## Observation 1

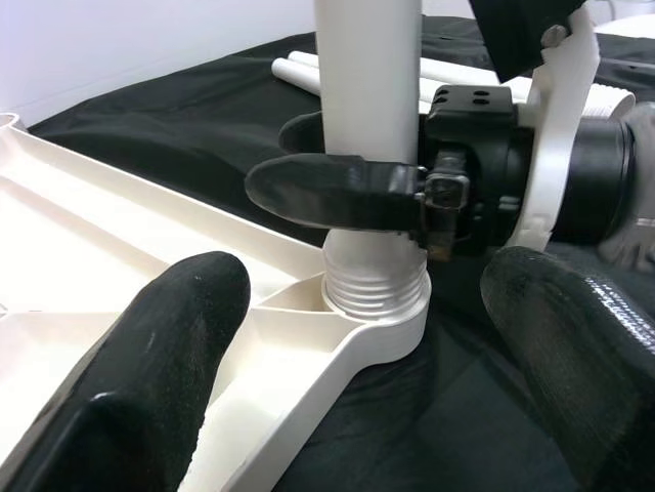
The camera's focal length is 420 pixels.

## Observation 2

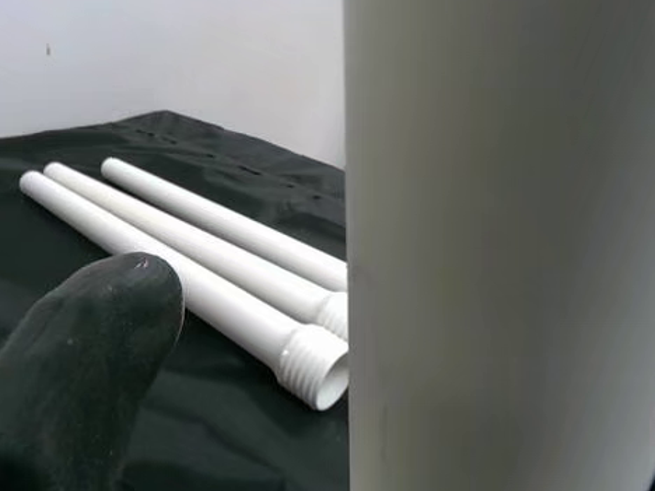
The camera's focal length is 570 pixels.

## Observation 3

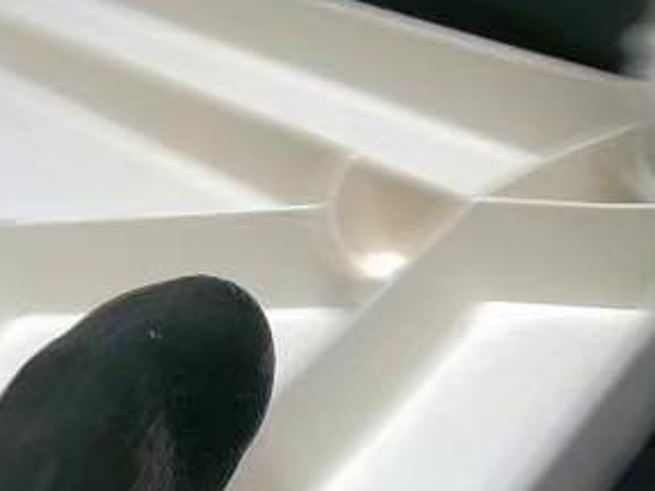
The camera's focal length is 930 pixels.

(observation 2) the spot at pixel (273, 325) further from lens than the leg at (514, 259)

yep

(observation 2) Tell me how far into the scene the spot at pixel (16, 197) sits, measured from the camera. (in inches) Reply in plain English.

The spot at pixel (16, 197) sits about 19.7 inches away.

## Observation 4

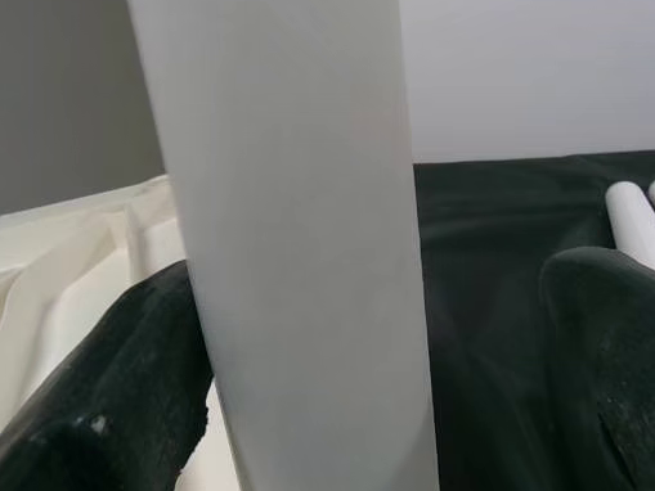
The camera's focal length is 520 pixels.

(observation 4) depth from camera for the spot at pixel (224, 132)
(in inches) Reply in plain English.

It's 2.5 inches away.

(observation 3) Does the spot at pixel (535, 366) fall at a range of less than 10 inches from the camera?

yep

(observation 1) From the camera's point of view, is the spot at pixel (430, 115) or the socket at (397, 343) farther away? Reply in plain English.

The socket at (397, 343), I'd say.

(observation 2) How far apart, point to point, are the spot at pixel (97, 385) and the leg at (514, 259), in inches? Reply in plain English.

Estimated: 1.9 inches.

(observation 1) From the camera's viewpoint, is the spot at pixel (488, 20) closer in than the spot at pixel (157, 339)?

nope

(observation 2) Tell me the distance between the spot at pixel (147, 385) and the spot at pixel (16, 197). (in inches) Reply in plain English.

Close to 19.7 inches.

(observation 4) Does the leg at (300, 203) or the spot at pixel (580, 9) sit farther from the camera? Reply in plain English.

It's the spot at pixel (580, 9).

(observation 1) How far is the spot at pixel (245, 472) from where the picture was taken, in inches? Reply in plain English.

It's roughly 4.9 inches from the lens.

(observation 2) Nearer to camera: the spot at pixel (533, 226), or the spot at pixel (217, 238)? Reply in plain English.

the spot at pixel (533, 226)

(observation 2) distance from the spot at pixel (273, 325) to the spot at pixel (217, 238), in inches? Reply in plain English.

Just about 4.9 inches.

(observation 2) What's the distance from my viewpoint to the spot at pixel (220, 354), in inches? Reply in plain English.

The depth is 14.6 inches.

